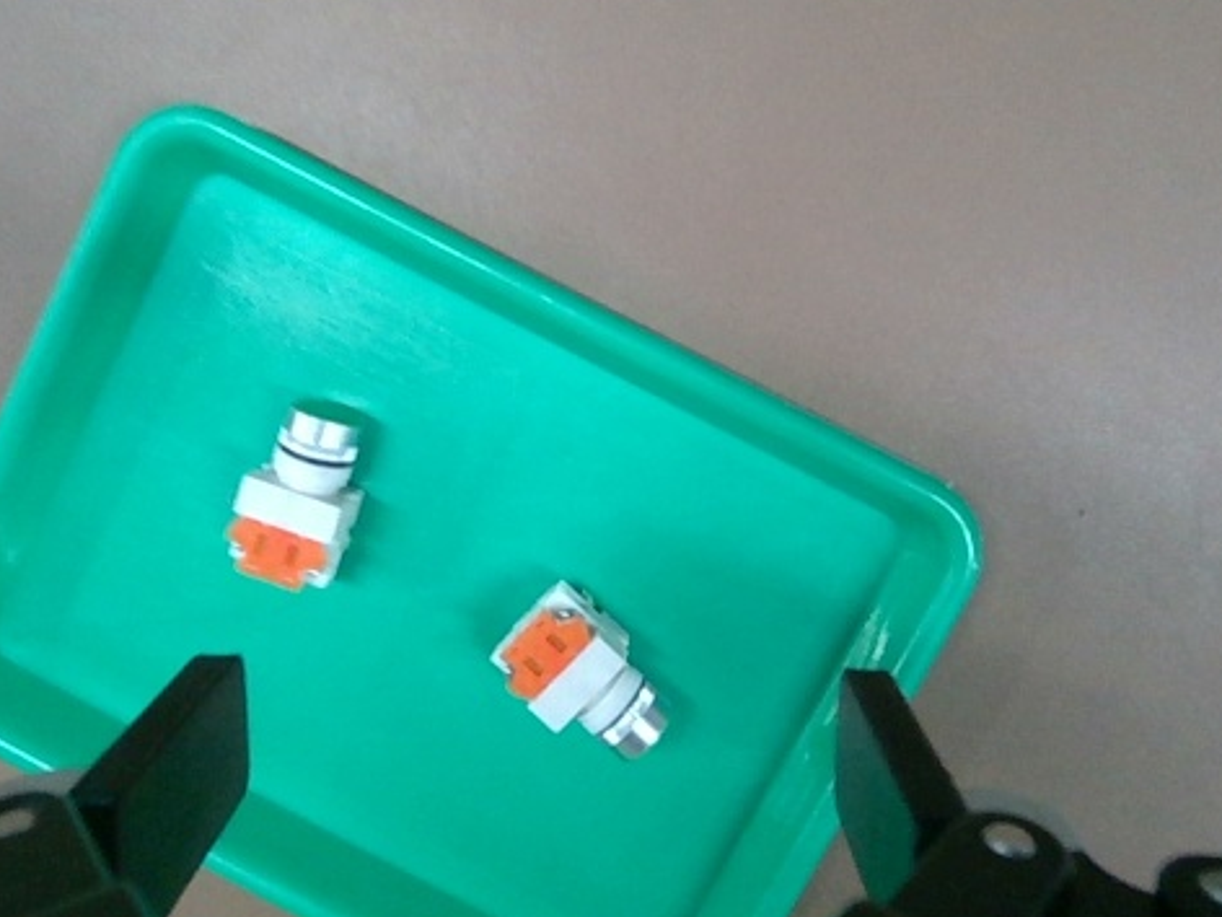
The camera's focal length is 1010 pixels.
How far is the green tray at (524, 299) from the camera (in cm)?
37.5
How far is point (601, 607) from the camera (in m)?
0.38
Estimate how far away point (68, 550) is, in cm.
38.7
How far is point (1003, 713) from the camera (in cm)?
37.3
